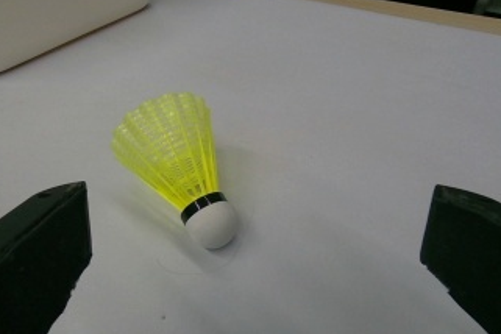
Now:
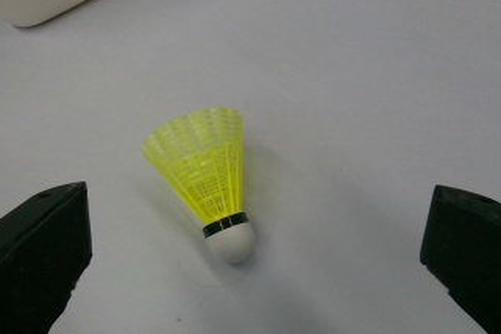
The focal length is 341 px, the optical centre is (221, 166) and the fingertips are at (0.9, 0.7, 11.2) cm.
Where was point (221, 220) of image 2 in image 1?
[198, 200]
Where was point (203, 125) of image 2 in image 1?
[173, 108]
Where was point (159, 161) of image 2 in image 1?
[131, 149]
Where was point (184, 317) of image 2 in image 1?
[169, 314]
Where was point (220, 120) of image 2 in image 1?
[189, 105]
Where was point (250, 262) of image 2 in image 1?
[233, 249]
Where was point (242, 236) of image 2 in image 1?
[223, 214]
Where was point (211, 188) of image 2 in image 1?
[186, 168]
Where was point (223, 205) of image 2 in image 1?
[200, 184]
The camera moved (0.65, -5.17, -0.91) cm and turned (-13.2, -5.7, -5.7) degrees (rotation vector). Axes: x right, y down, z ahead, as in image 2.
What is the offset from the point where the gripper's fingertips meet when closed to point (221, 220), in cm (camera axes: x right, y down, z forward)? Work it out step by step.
In image 1: (198, 200)
Lens distortion: small
Without the rotation = (198, 200) rotated by (13.2, 5.7, 5.7) degrees = (233, 120)
Parallax in y = 120 - 220 = -100 px
Pixels from centre = 120 - 166 = -46 px
Depth = (focal length * move down - pixels from centre * move ahead) / parallax = (341 * (-5.17) - (-46) * (-0.91)) / (-100) = (-1762.97 - 41.86) / (-100) = -1804.83 / (-100) = 18.0 cm
Right of the camera = (x - centre x) * depth / focal length = (221 - 221) * 18.0 / 341 = 0.0 cm
Down from the camera = (y - centre y) * depth / focal length = (220 - 166) * 18.0 / 341 = 2.9 cm
Offset = (right, down, depth) - fingertips = (0.0, 2.9, 18.0) - (0.9, 0.7, 11.2) = (-0.9, 2.2, 6.8) cm
If I closed now, would that point be between the fingertips? no
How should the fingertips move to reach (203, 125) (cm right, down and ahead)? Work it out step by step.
In image 1: (173, 108)
Lens distortion: small
Without the rotation = (173, 108) rotated by (13.2, 5.7, 5.7) degrees = (216, 20)
Parallax in y = 20 - 125 = -105 px
Pixels from centre = 20 - 166 = -146 px
Depth = (focal length * move down - pixels from centre * move ahead) / parallax = (341 * (-5.17) - (-146) * (-0.91)) / (-105) = (-1762.97 - 132.86) / (-105) = -1895.83 / (-105) = 18.1 cm
Right of the camera = (x - centre x) * depth / focal length = (203 - 221) * 18.1 / 341 = -1.0 cm
Down from the camera = (y - centre y) * depth / focal length = (125 - 166) * 18.1 / 341 = -2.2 cm
Offset = (right, down, depth) - fingertips = (-1.0, -2.2, 18.1) - (0.9, 0.7, 11.2) = (-1.9, -2.9, 6.9) cm
If I closed now, would that point be between the fingertips? no
